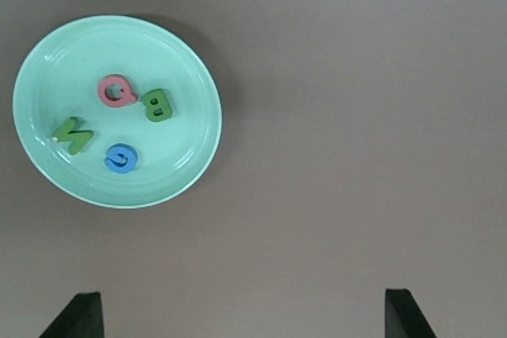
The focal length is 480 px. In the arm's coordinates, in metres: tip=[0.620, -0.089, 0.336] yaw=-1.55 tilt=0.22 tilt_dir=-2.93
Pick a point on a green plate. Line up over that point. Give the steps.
Green plate: pixel (59, 75)
Spot straight below the gripper: (246, 73)
Offset right in the picture ≈ -0.182 m
Offset up in the picture ≈ 0.003 m
Picture right, in the arm's axes = (cos(yaw), sin(yaw)) = (cos(-1.55), sin(-1.55)) = (0.021, -1.000)
Picture up, in the arm's axes = (-sin(yaw), cos(yaw)) = (1.000, 0.021)
Move = offset right · picture right + offset up · picture up = -0.182 · (0.021, -1.000) + 0.003 · (1.000, 0.021) = (-0.001, 0.182) m
New position = tip + move = (0.620, -0.089) + (-0.001, 0.182) = (0.619, 0.093) m
Distance to move = √((-0.001)² + 0.182²) = 0.182 m
Lined up before the move (within 0.02 m)? 0.182 ≥ 0.02, so no
